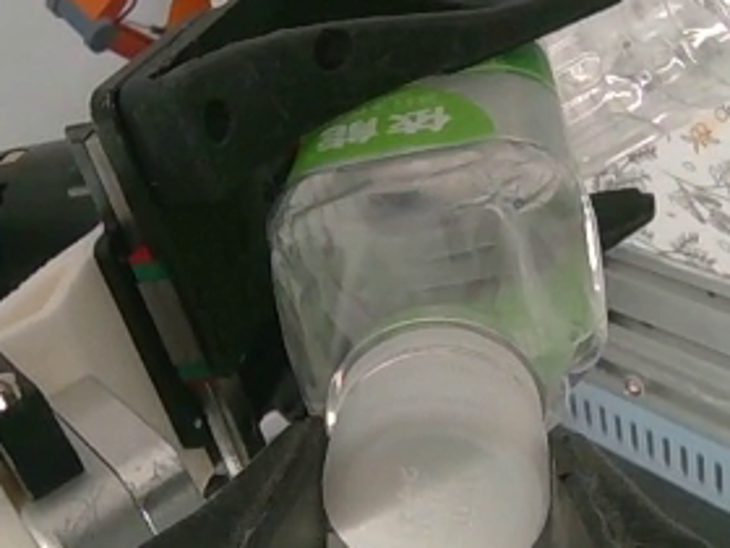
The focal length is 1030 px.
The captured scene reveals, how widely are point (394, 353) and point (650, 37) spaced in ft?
0.988

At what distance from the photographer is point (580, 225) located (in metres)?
0.183

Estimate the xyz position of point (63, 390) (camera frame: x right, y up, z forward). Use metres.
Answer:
(-0.050, -0.020, 0.175)

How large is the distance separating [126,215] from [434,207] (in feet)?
0.189

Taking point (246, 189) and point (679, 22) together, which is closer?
point (246, 189)

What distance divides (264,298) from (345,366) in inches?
2.39

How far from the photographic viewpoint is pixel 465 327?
0.152 m

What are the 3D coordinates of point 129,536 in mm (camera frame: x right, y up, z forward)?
(-35, -39, 154)

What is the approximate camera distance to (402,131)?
0.193 meters

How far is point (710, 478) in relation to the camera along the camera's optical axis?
49.0cm

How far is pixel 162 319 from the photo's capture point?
0.200m

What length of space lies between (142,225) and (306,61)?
0.044 m

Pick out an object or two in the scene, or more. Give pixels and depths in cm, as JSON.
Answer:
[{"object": "green label", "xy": [413, 121], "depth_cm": 19.5}]

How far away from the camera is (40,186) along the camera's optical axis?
231 millimetres

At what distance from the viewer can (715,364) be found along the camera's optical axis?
45.7cm

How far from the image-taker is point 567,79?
449 millimetres

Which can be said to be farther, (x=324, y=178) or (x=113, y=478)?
(x=324, y=178)
